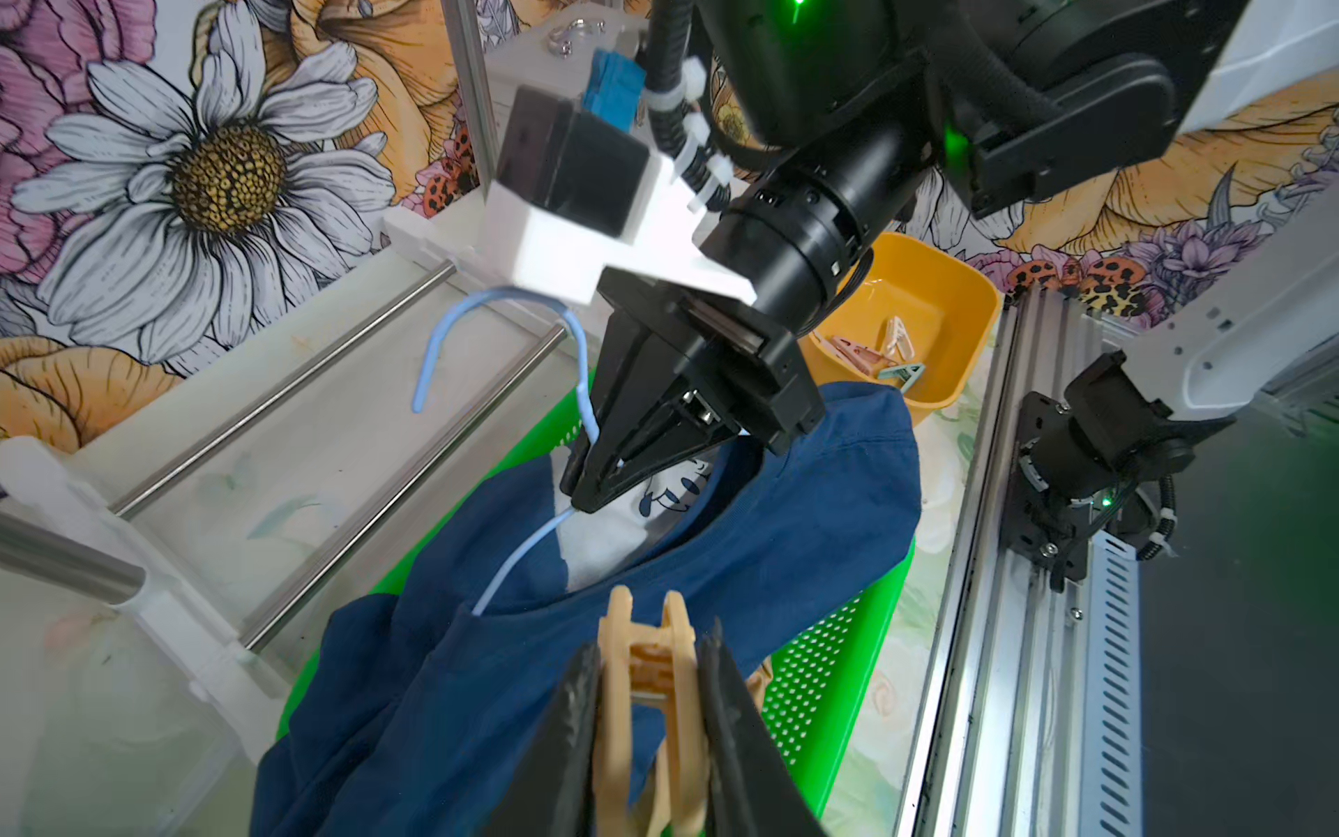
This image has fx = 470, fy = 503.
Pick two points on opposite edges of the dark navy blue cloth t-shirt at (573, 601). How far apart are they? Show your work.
Actual size ≈ 41.4 cm
Edge pixels: (256, 785), (906, 409)
Apparent size = √((906 - 256)² + (785 - 409)²) = 751 px
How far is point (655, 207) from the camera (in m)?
0.139
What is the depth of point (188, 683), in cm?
29.6
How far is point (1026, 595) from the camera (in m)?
0.417
